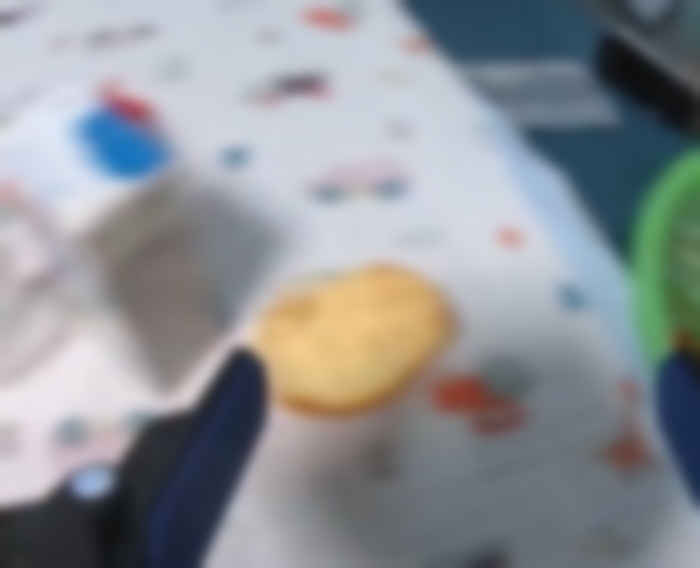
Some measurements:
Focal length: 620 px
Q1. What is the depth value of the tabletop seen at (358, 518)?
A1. 22.1 cm

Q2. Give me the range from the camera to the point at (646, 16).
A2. 80.9 cm

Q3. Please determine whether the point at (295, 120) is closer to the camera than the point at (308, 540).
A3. nope

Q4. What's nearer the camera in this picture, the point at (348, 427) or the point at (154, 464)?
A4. the point at (154, 464)

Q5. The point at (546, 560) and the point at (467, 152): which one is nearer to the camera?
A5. the point at (546, 560)

